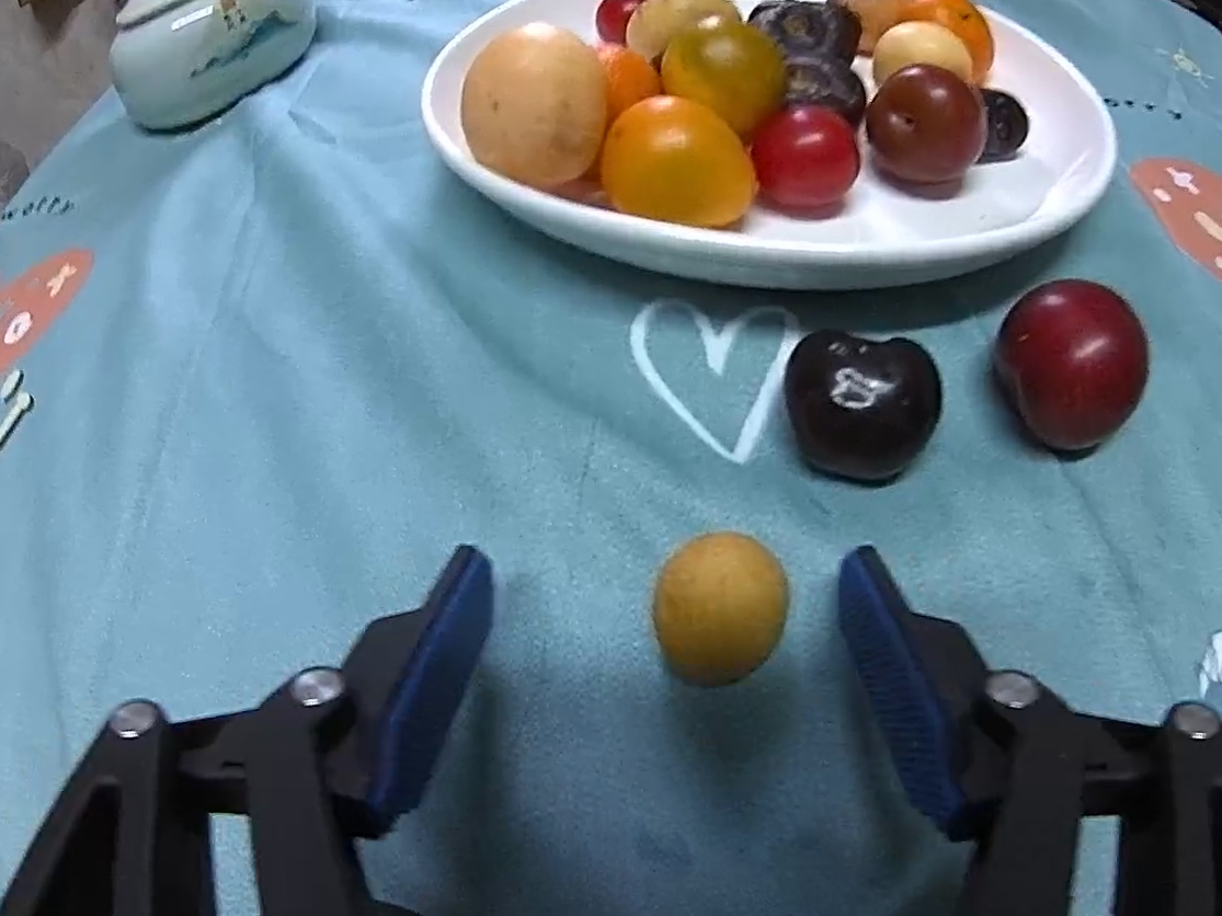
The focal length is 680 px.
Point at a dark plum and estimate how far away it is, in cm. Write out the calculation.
Location: (861, 405)
Edge pixels: (851, 482), (869, 338)
Apparent size = √((869 − 851)² + (482 − 338)²) = 145 px
Physical size ≈ 3.1 cm
Distance from the camera = focal length × physical size ÷ apparent size = 680 × 3.1 ÷ 145 = 14.5 cm
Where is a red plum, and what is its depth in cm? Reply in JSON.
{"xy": [1072, 364], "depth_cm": 12.9}
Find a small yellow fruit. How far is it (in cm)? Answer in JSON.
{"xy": [719, 607], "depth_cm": 11.1}
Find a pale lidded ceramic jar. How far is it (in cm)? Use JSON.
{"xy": [215, 26], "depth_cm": 26.2}
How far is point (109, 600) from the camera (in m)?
0.122
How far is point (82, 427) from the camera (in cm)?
15.7
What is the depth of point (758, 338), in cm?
17.0
